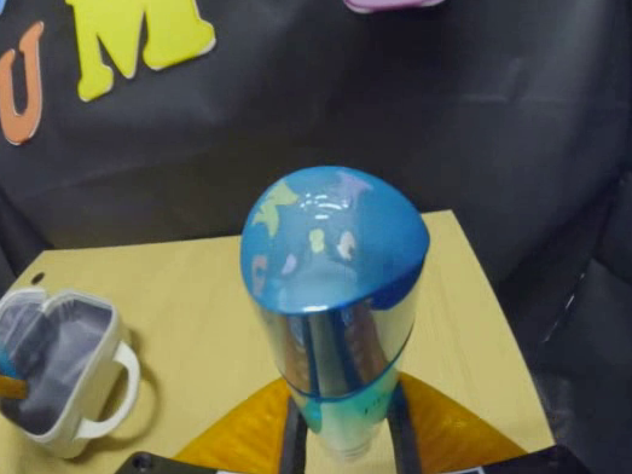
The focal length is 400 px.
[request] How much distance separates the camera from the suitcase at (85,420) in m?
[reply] Roughly 0.350 m
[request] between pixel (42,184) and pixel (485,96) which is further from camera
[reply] Pixel (42,184)
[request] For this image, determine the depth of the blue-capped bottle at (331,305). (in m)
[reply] Roughly 0.063 m
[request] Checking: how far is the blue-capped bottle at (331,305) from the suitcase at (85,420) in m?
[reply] Roughly 0.482 m
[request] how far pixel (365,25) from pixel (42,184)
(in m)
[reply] Roughly 0.863 m
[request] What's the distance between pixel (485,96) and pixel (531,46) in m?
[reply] Roughly 0.146 m
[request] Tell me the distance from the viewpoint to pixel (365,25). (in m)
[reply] Roughly 0.517 m
